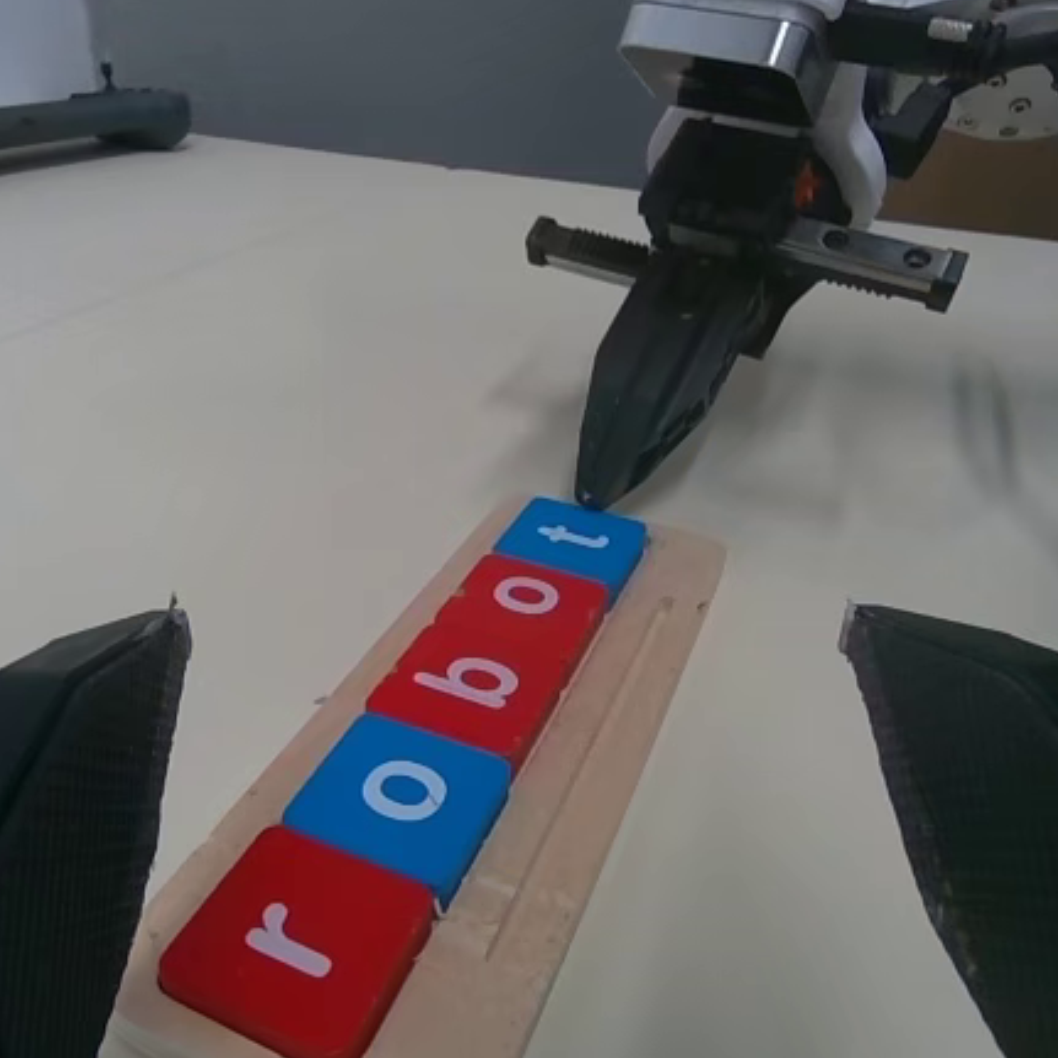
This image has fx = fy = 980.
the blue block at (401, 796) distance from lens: 6.5 inches
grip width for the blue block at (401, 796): 1.2 inches
